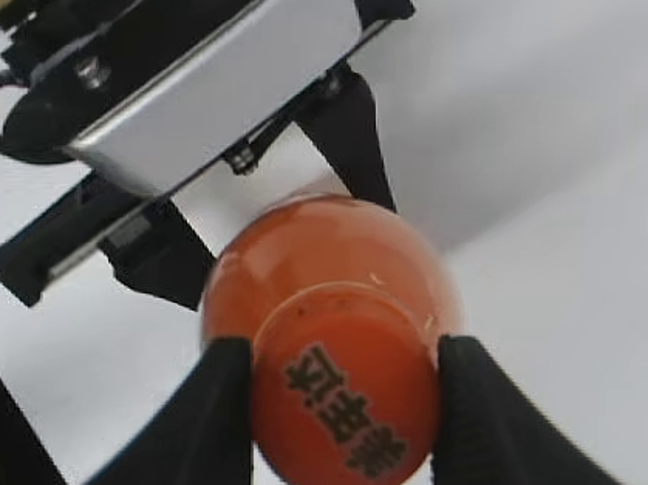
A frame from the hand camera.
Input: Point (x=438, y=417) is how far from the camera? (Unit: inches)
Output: Approximately 4.3 inches.
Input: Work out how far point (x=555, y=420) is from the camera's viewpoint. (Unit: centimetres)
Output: Approximately 35.5 centimetres.
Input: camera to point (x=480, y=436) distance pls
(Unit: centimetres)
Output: Approximately 8.9 centimetres.
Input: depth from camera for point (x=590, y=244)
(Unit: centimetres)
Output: Approximately 35.1 centimetres.
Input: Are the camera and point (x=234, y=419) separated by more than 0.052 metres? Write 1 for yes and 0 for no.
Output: 1
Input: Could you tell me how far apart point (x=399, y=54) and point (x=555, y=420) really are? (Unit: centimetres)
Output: Approximately 18.6 centimetres.
